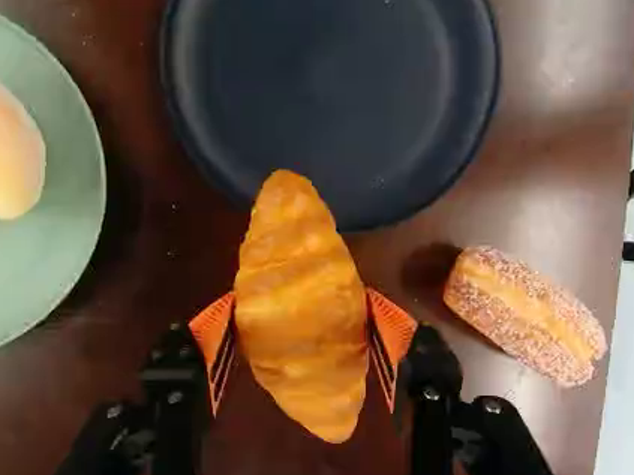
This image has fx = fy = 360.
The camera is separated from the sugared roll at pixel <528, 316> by 25.6 cm.
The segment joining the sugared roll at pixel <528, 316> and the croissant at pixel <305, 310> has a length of 18.5 cm.
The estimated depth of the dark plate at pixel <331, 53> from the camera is 28.6 cm.
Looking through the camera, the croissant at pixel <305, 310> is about 15.7 cm away.
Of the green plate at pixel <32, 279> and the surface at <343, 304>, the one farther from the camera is the green plate at pixel <32, 279>.
